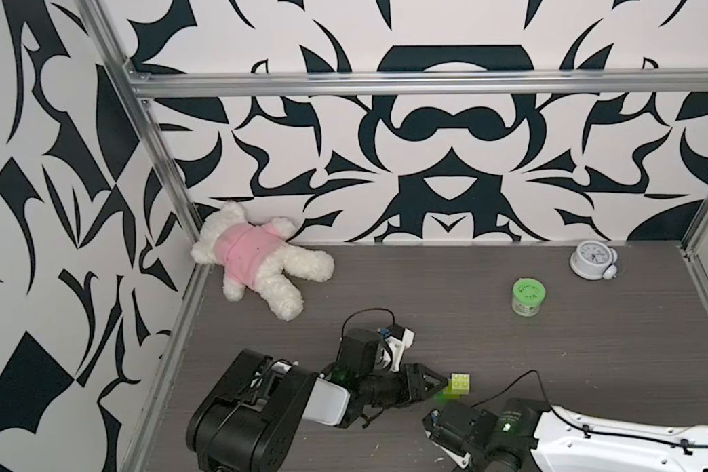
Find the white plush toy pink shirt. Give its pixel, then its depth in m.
(250, 254), 1.080 m
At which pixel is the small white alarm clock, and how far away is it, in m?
(595, 260), 1.156 m
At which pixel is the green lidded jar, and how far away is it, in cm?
(528, 293), 108.0 cm
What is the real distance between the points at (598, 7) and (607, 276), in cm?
54.0
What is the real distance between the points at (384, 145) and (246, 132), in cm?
27.8
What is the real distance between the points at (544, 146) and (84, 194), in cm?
86.3
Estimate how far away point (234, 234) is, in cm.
111.3
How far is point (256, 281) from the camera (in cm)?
109.0
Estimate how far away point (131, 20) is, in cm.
88.1
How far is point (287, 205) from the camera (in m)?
1.18
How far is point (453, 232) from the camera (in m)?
1.25
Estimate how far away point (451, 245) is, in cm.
125.4
